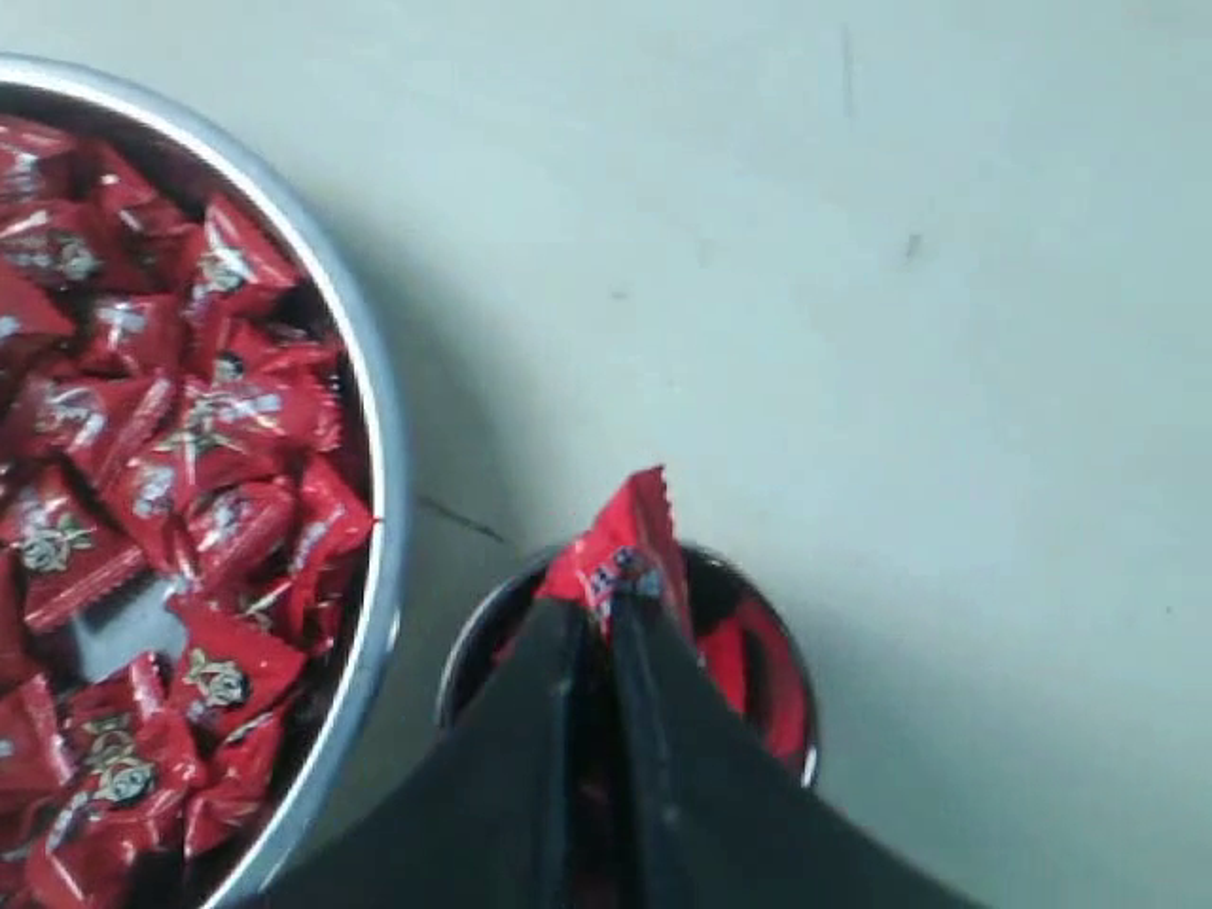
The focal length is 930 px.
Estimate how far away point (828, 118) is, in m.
0.268
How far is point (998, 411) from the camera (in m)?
0.252
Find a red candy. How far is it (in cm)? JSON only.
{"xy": [237, 671], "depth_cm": 21.3}
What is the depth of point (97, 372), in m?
0.238
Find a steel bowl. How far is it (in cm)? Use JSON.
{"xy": [192, 160], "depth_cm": 22.7}
